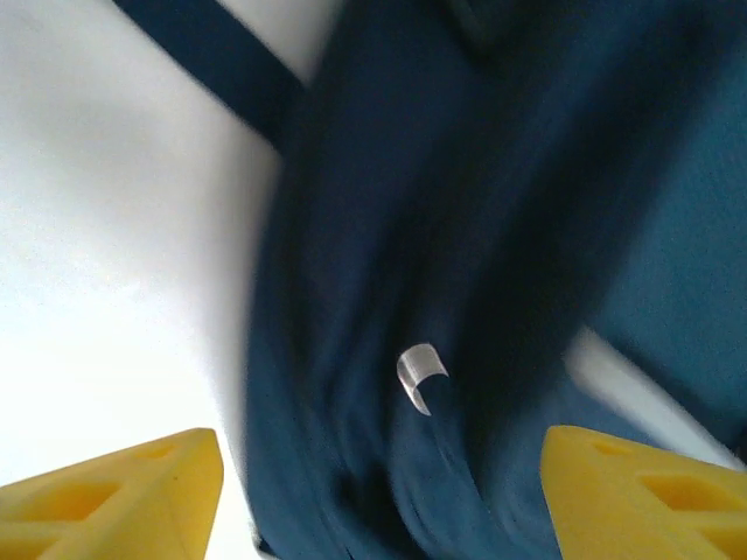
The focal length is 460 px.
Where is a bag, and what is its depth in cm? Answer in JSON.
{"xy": [486, 148], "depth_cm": 13.0}
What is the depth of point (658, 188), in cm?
12.4
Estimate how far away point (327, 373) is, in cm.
15.6
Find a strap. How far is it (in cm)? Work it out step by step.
Position in the image: (199, 32)
Endpoints: (195, 78), (242, 25)
Size in the image = sqrt((242 - 195)^2 + (78 - 25)^2) = 71 px
Real size: about 2.3 cm
Distance = focal length * real size / size in the image = 460 * 2.3 / 71 = 14.9 cm
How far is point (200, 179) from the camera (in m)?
0.158
